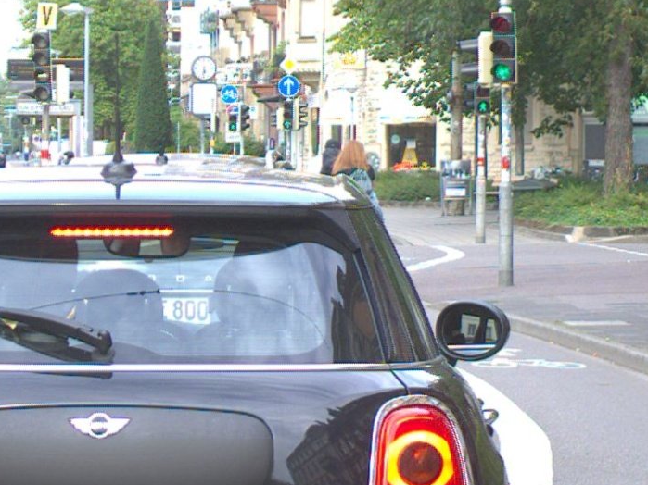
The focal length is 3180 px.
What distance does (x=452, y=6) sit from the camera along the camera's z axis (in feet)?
220

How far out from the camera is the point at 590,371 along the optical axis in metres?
22.0

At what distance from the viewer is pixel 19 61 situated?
6375 centimetres

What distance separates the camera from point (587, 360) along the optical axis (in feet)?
75.0

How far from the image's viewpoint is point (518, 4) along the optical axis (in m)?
61.7

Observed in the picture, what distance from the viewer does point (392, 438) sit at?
20.5ft

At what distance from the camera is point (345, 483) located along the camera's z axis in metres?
6.20
